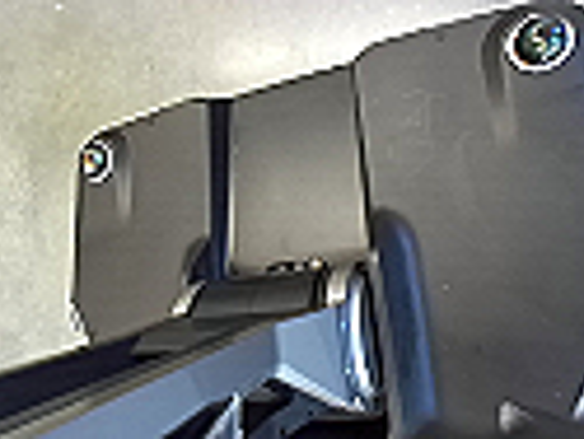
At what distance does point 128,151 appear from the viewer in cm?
57.8

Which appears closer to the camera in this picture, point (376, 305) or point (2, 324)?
point (376, 305)

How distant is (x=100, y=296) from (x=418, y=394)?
16.34 inches

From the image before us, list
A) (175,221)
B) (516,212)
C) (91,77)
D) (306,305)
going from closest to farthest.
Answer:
(306,305) → (516,212) → (175,221) → (91,77)

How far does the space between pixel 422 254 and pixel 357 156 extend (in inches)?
5.65

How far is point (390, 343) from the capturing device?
358 millimetres

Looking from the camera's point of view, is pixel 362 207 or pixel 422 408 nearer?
pixel 422 408

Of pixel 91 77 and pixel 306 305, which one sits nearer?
pixel 306 305

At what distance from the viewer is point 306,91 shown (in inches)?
21.22

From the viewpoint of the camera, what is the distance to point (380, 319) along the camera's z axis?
0.355 metres

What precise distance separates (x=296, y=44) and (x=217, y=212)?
414mm

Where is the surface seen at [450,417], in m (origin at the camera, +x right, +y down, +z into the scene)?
(0.136, 0.171, 0.355)

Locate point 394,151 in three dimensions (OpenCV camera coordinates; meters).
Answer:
(0.104, -0.069, 0.423)

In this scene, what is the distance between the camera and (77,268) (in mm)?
585

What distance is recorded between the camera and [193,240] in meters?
0.511

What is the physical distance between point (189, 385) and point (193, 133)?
0.405m

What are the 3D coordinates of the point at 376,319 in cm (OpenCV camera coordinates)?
(7.2, 8.6, 35.7)

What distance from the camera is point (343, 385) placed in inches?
12.48

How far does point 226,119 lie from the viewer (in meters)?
0.561

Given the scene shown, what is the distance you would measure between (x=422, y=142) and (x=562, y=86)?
0.427 feet

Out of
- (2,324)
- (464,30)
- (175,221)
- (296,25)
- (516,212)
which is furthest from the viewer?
(2,324)

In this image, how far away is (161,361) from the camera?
0.195 meters

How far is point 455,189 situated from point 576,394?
197mm
